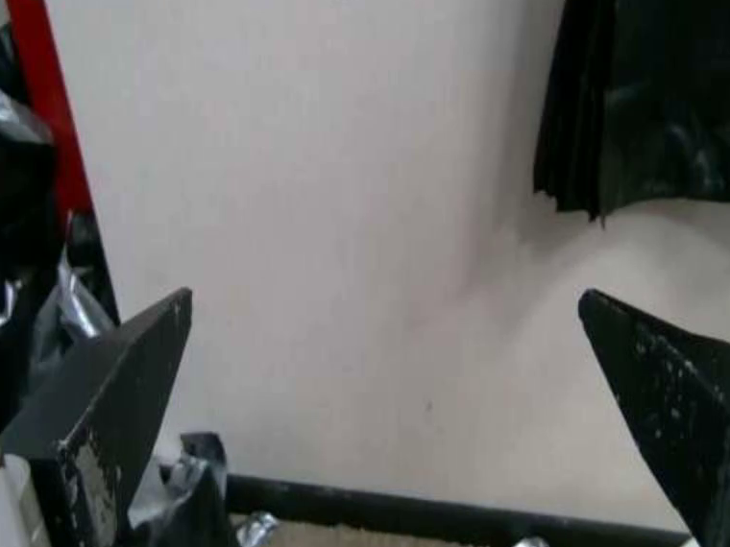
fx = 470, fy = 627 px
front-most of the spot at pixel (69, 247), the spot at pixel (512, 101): the spot at pixel (512, 101)
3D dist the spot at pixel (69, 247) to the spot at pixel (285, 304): 25.8 centimetres
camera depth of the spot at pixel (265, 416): 57.9 centimetres
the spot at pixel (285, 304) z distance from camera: 51.2 centimetres
